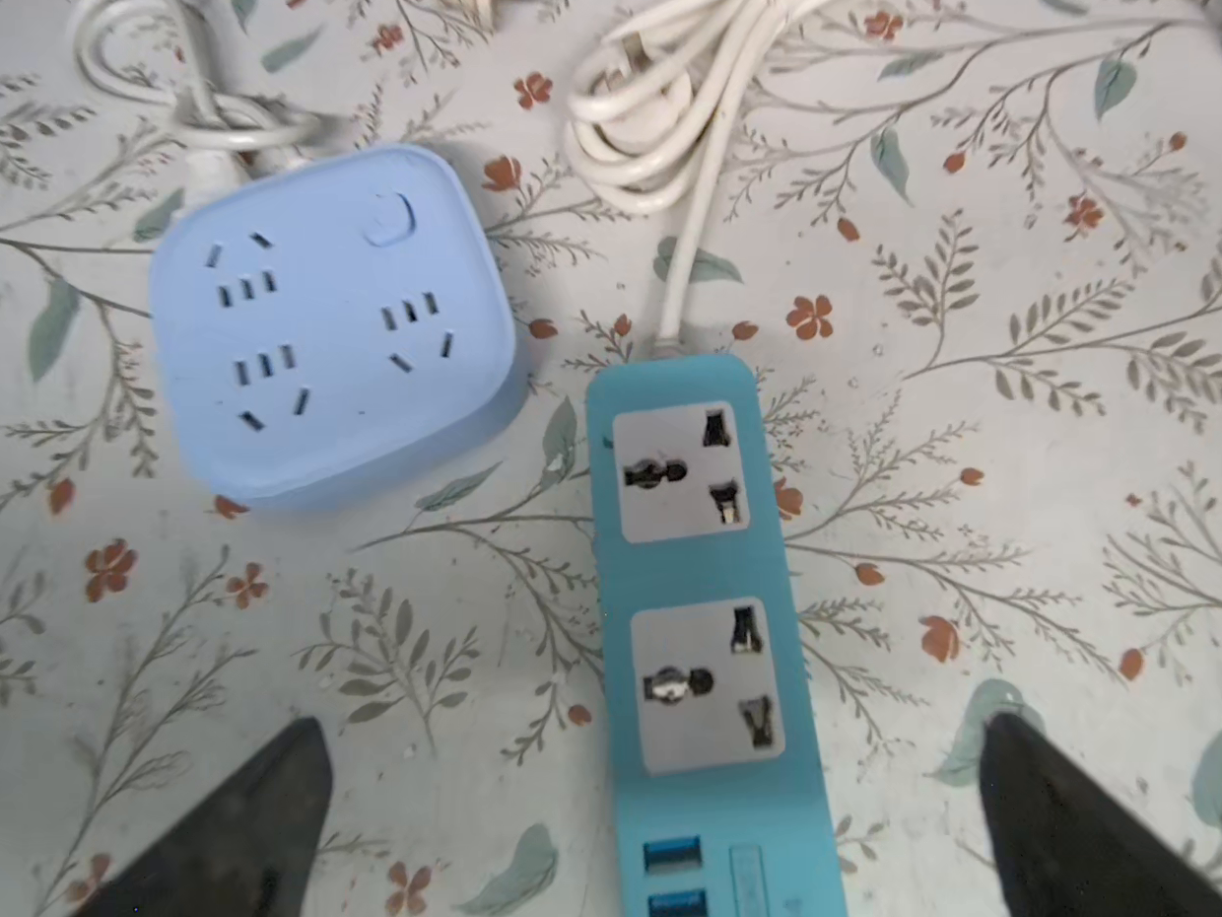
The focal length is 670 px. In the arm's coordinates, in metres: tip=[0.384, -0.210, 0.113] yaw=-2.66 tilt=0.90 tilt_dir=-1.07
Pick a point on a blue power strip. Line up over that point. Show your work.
Blue power strip: pixel (721, 805)
Spot straight below the gripper: (655, 739)
Gap right in the picture ≈ 0.015 m
Gap up in the picture ≈ -0.012 m
Picture right, in the arm's axes = (cos(yaw), sin(yaw)) = (cos(-2.66), sin(-2.66)) = (-0.886, -0.463)
Picture up, in the arm's axes = (-sin(yaw), cos(yaw)) = (0.463, -0.886)
Move = gap right · picture right + gap up · picture up = 0.015 · (-0.886, -0.463) + (-0.012) · (0.463, -0.886) = (-0.019, 0.004) m
Goal = tip + move = (0.384, -0.210) + (-0.019, 0.004) = (0.365, -0.206) m
Distance to move = √((-0.019)² + 0.004²) = 0.019 m
Lined up before moving (within 0.02 m)? 0.019 < 0.02, so yes
